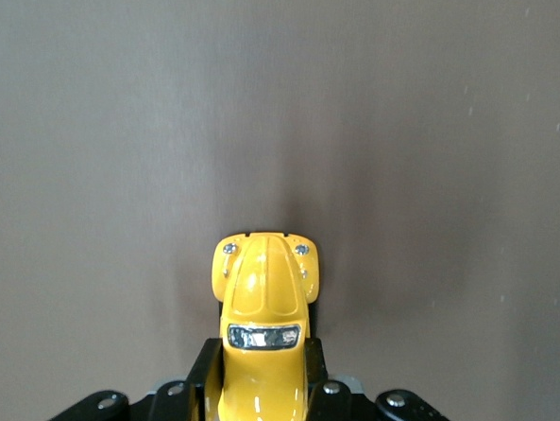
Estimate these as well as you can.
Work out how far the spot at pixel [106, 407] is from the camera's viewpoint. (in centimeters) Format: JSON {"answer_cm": 10.5}
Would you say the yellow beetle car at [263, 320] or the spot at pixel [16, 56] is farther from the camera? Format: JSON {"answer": "spot at pixel [16, 56]"}
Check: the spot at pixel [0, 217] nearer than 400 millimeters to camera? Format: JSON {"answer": true}
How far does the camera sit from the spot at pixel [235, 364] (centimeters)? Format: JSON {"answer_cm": 13.4}
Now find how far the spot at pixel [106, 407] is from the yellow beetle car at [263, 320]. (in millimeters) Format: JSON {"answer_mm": 56}
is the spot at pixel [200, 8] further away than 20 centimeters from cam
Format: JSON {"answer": false}
